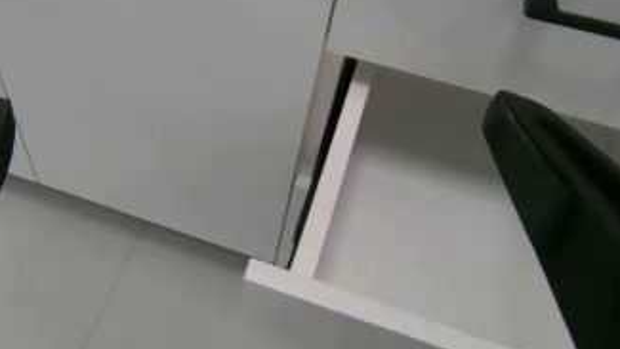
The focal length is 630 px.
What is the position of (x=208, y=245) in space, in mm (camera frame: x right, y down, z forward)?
(-171, 117, 1023)

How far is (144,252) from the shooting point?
3.277 ft

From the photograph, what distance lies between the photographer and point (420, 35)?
1.713 ft

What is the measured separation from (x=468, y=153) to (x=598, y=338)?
25.66 inches

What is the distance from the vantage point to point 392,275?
0.648 metres

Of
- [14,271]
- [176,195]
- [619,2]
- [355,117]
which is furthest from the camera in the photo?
[14,271]

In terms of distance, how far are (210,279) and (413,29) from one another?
1.991 ft

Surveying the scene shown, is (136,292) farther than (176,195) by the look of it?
Yes

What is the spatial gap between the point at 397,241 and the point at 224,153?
0.215m

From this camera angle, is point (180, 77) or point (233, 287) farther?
point (233, 287)

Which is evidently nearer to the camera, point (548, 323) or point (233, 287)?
point (548, 323)

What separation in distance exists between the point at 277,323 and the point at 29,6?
1.332 feet

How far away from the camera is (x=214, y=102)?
2.112 ft

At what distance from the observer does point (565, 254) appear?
11.1cm

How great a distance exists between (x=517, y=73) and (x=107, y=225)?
2.360 feet

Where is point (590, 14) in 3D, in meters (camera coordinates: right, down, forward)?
(0.199, -0.117, 0.478)

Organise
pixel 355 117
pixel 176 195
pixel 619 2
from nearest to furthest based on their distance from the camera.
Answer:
pixel 619 2 → pixel 355 117 → pixel 176 195

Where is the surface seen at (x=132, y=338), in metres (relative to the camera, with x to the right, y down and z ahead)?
(-0.272, 0.251, 0.922)

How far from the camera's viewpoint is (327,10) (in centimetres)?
52.1

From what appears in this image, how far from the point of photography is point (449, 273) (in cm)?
65.9

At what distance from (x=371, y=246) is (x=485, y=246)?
0.393 feet

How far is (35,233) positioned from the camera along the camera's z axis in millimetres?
981

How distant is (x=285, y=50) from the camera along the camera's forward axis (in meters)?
0.567
